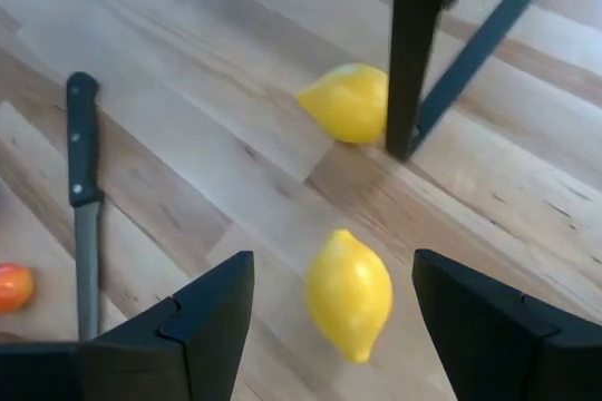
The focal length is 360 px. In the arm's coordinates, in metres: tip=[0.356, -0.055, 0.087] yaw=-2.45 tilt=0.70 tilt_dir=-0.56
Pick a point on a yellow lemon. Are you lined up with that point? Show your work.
Yellow lemon: at (349, 290)
Spot straight below the gripper: (366, 281)
Offset right in the picture: about -0.007 m
Offset up in the picture: about -0.004 m
Picture right, in the arm's axes = (cos(yaw), sin(yaw)) = (cos(-2.45), sin(-2.45)) = (-0.770, -0.638)
Picture up, in the arm's axes = (-sin(yaw), cos(yaw)) = (0.638, -0.770)
Move = offset right * picture right + offset up * picture up = -0.007 * (-0.770, -0.638) + (-0.004) * (0.638, -0.770) = (0.003, 0.008) m
Goal = tip + move = (0.356, -0.055) + (0.003, 0.008) = (0.359, -0.047) m
Distance to move = sqrt(0.003^2 + 0.008^2) = 0.009 m
Lined up (within 0.02 m)? 0.009 < 0.02, so yes
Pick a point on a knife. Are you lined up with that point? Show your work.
Knife: at (81, 85)
Spot straight below the gripper: (366, 281)
Offset right in the picture: about -0.203 m
Offset up in the picture: about 0.146 m
Picture right, in the arm's axes = (cos(yaw), sin(yaw)) = (cos(-2.45), sin(-2.45)) = (-0.770, -0.638)
Picture up, in the arm's axes = (-sin(yaw), cos(yaw)) = (0.638, -0.770)
Move = offset right * picture right + offset up * picture up = -0.203 * (-0.770, -0.638) + 0.146 * (0.638, -0.770) = (0.249, 0.017) m
Goal = tip + move = (0.356, -0.055) + (0.249, 0.017) = (0.605, -0.038) m
Distance to move = sqrt(0.249^2 + 0.017^2) = 0.250 m
Lined up (within 0.02 m)? 0.250 >= 0.02, so no
